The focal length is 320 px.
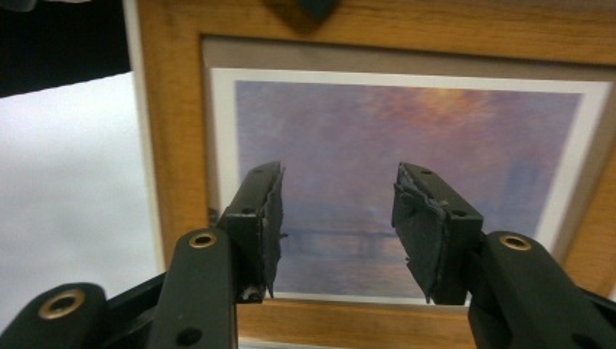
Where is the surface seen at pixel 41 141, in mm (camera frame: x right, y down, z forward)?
(-283, -34, 334)

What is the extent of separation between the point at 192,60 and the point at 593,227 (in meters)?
0.201

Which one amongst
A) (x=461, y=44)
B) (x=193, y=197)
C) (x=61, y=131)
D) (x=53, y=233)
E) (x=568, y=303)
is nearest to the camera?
(x=568, y=303)

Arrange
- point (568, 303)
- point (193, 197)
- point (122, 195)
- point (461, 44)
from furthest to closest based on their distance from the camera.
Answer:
point (122, 195)
point (193, 197)
point (461, 44)
point (568, 303)

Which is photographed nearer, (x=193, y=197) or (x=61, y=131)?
(x=193, y=197)

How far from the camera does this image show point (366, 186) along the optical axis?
143 mm

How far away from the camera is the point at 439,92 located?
0.138m

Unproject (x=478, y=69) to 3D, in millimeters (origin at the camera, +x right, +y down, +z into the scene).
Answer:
(73, -45, 134)

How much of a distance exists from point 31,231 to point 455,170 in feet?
1.017

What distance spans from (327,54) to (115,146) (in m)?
0.296

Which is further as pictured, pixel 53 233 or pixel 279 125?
pixel 53 233

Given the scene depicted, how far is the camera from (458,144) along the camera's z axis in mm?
135

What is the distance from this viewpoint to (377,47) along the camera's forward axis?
132 millimetres

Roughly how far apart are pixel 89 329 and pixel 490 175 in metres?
0.147

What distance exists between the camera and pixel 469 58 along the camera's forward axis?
132 mm

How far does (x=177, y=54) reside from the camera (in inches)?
5.24

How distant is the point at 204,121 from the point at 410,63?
0.309ft

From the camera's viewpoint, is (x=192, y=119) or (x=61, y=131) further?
(x=61, y=131)

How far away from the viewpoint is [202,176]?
148mm

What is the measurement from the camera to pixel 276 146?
14.5cm

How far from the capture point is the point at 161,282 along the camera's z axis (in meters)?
0.065

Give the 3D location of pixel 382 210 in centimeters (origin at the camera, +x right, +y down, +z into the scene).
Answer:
(3.5, 1.7, 14.5)
